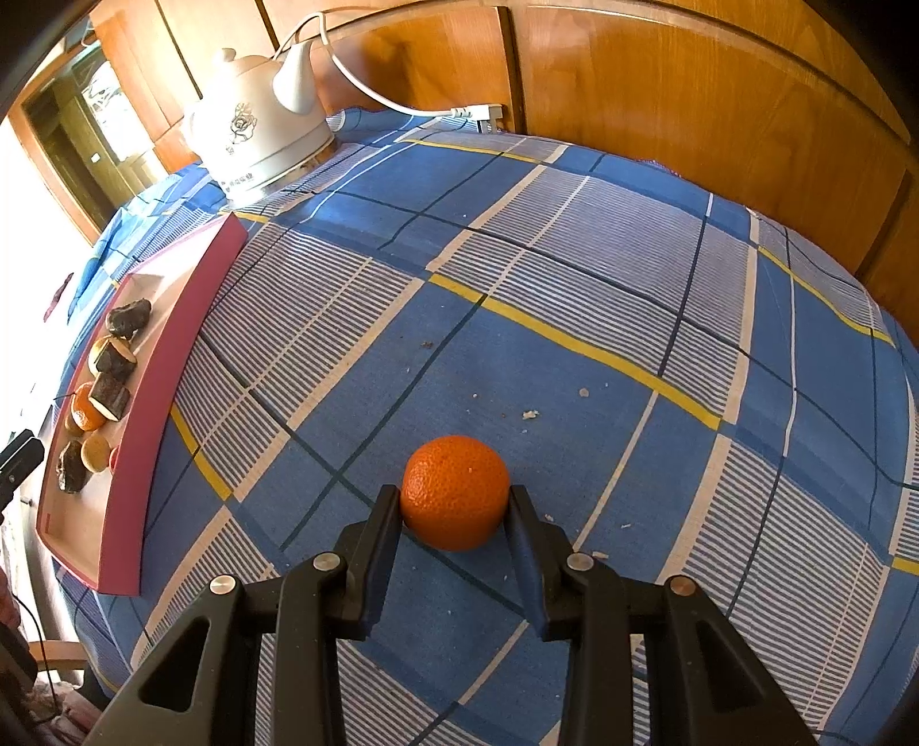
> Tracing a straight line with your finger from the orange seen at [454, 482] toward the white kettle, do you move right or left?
left
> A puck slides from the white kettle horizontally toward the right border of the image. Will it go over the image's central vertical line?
yes
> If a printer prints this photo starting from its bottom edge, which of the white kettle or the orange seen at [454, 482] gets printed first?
the orange
